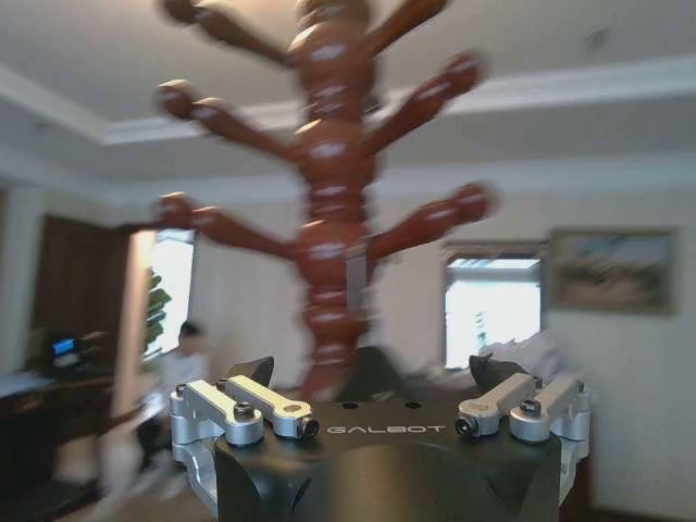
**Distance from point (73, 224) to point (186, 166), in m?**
1.21

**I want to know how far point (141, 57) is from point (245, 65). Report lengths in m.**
0.57

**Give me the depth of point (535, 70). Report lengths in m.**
2.26

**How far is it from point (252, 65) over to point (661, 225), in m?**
2.91

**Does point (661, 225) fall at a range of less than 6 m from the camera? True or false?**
True.

